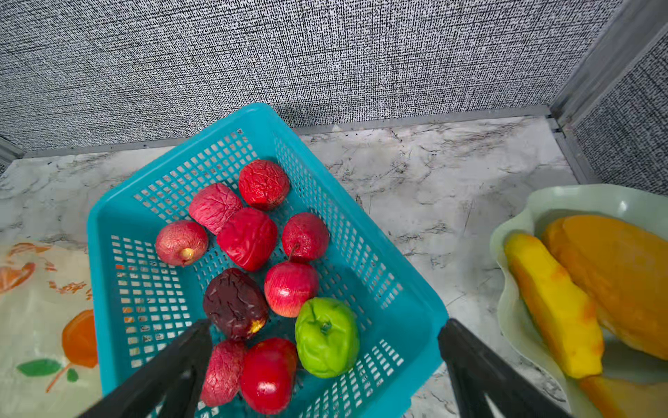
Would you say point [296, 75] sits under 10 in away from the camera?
no
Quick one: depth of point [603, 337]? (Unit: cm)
20 cm
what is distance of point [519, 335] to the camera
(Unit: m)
0.22 m
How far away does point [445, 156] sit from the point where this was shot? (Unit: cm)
37 cm
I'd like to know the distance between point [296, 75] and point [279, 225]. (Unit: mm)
225 mm
